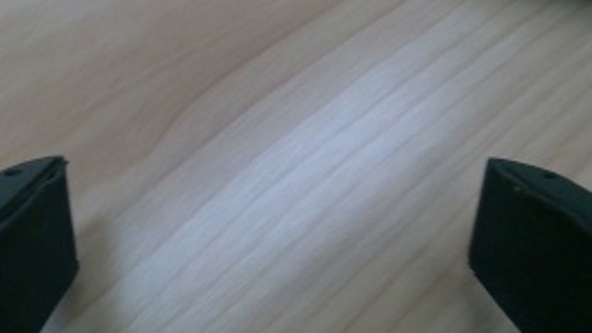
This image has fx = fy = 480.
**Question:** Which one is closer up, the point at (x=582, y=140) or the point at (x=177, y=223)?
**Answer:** the point at (x=177, y=223)

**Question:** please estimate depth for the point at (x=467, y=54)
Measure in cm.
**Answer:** 13.7 cm

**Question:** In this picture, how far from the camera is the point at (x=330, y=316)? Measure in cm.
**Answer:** 10.2 cm

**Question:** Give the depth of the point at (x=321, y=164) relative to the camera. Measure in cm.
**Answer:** 11.7 cm

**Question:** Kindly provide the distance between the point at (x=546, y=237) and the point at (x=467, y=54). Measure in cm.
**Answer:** 7.2 cm

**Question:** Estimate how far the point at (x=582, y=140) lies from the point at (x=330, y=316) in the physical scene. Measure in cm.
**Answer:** 8.0 cm

